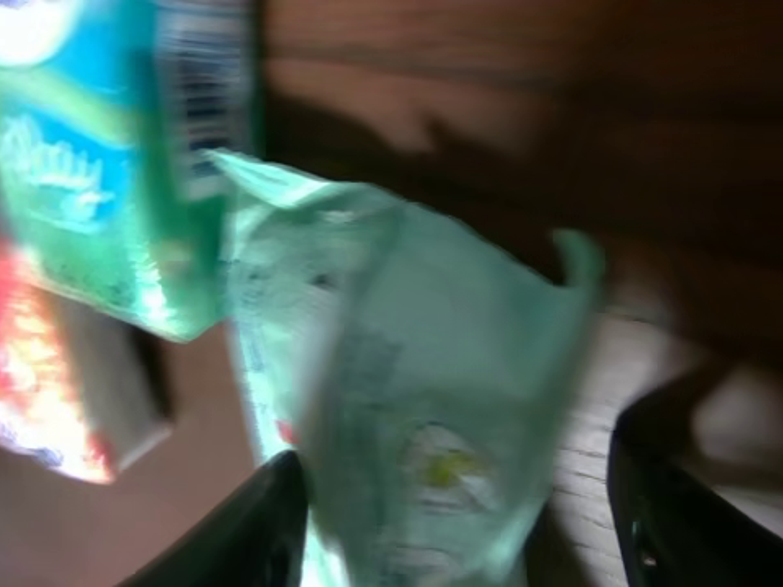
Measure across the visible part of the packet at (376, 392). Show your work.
True size ≈ 5.9 cm
Opposite edges: (237, 360), (558, 435)
Size in pixels = √((558 - 237)² + (435 - 360)²) = 330 px
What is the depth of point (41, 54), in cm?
8.6
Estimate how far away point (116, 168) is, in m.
0.09
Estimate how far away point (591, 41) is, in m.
0.08
